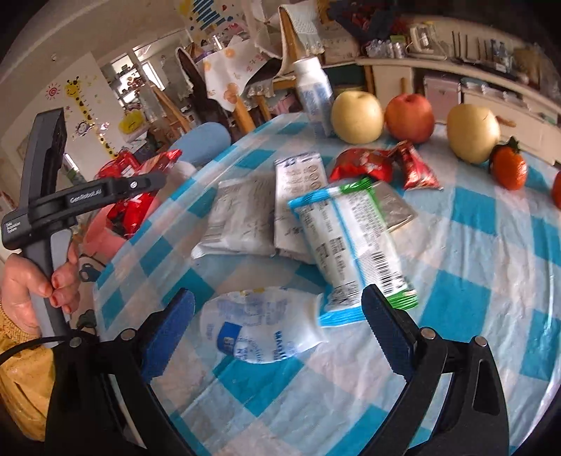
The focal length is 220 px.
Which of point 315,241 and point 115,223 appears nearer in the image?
point 315,241

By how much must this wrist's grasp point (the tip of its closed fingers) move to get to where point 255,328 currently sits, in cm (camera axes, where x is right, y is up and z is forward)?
(-1.6, -3.2, 0.8)

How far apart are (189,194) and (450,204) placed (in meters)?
0.379

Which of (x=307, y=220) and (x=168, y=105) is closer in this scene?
(x=307, y=220)

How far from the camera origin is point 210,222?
239 mm

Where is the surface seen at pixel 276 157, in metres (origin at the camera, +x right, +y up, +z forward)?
(-0.001, 0.115, 0.332)

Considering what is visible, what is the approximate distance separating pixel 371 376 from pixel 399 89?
1345 mm

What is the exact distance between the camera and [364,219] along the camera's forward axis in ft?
0.479

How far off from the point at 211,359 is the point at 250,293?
0.227 ft

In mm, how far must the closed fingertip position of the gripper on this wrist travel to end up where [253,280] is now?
68

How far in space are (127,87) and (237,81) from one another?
3420 millimetres

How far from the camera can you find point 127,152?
2358 millimetres

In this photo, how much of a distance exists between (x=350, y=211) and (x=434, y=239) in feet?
0.282

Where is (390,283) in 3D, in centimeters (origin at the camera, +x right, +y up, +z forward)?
(7.0, -3.4, 11.8)

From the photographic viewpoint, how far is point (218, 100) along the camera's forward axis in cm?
113.7

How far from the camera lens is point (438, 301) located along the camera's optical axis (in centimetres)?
11.8

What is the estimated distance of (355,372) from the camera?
4.41 inches

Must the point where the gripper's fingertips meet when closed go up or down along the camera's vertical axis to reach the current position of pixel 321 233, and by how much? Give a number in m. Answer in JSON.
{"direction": "up", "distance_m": 0.033}

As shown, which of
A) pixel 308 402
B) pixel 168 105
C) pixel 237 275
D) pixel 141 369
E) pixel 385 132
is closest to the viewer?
pixel 141 369

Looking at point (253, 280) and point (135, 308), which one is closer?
point (253, 280)

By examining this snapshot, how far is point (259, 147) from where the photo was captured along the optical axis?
0.380 meters

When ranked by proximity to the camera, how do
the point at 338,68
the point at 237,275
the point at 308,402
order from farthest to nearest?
the point at 338,68
the point at 237,275
the point at 308,402

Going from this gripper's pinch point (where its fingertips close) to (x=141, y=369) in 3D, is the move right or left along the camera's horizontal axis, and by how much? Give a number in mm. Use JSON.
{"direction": "left", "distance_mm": 49}

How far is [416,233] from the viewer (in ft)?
0.529

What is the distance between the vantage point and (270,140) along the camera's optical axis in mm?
386

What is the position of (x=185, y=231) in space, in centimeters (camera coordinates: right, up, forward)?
(-12.8, -0.4, 28.2)

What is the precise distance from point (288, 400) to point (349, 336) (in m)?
0.063
